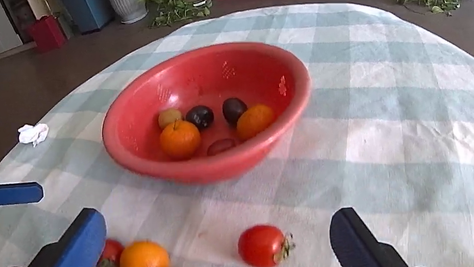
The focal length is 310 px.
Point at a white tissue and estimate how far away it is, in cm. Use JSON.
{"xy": [29, 134], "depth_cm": 39.9}
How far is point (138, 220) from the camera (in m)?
0.265
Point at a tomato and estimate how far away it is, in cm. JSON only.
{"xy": [262, 245], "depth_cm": 19.1}
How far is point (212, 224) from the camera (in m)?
0.242
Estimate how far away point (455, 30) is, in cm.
115.4
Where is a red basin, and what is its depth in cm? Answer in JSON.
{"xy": [251, 72], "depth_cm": 34.0}
